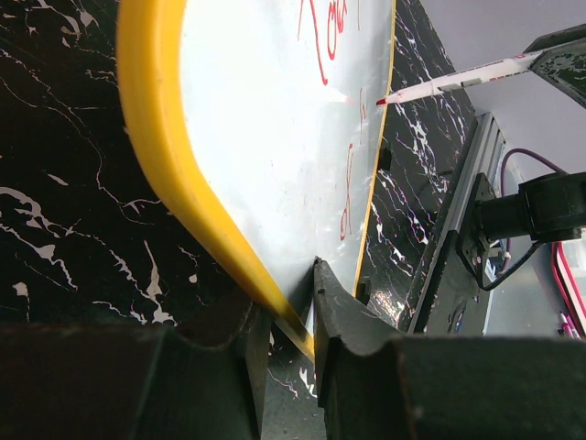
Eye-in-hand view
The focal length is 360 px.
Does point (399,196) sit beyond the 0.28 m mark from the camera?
yes
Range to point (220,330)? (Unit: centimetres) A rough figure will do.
approximately 7 cm
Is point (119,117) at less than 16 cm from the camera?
no
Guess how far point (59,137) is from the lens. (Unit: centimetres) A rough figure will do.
approximately 20 cm
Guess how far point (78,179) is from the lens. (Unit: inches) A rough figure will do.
approximately 8 in
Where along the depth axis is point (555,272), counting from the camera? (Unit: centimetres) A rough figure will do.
approximately 82 cm
